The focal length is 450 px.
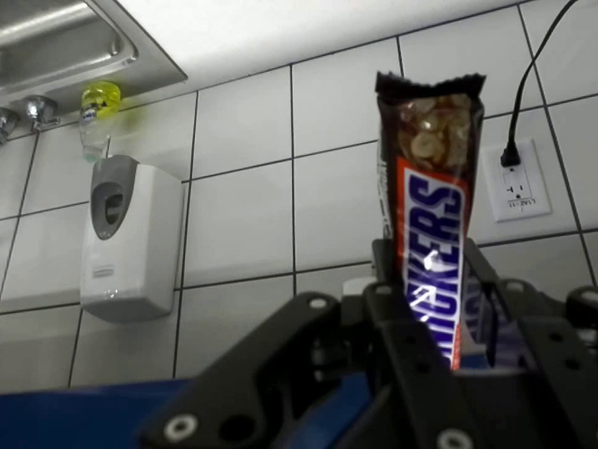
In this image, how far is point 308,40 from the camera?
0.800 metres

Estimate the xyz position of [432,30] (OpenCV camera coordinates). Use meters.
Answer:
(0.230, -0.335, 0.763)

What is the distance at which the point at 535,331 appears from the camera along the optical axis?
9.5 centimetres

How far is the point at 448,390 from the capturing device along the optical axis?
7.9 centimetres

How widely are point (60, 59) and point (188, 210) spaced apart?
1.283ft

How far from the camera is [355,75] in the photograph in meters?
0.792

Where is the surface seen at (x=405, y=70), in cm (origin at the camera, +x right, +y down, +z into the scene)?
(18.0, -26.0, 75.4)

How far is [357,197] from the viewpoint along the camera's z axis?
2.305 ft

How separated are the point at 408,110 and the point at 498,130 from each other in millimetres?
598

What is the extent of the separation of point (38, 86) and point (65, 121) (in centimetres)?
11.9

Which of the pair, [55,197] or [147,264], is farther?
[55,197]

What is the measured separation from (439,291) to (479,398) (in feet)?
0.211

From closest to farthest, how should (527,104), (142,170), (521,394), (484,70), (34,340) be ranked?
1. (521,394)
2. (527,104)
3. (484,70)
4. (142,170)
5. (34,340)

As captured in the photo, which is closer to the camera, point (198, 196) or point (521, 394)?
point (521, 394)

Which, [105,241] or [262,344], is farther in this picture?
[105,241]

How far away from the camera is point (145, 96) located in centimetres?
94.5

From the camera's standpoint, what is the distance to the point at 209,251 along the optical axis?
77.2cm

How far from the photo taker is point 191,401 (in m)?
0.088

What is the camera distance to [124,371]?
0.748 metres

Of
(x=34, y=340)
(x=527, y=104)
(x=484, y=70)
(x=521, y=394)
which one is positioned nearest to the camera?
(x=521, y=394)

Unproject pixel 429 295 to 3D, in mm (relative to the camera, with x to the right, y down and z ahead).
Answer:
(44, 24, 149)

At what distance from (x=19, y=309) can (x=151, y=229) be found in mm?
341

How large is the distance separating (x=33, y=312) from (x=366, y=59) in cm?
74.8
